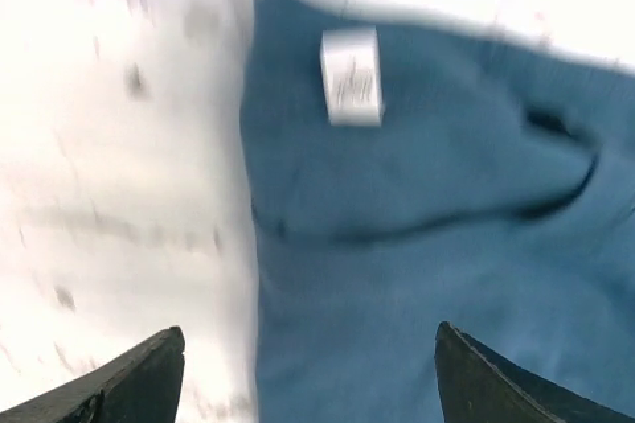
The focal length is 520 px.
fingertip approach distance the navy cloth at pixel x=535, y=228	45 millimeters
L/R offset from the fingertips to the small white tag	11 millimeters right
approach-axis distance from fingertips to the small white tag	47 millimeters
the navy cloth side relative to gripper (left/right)	Right
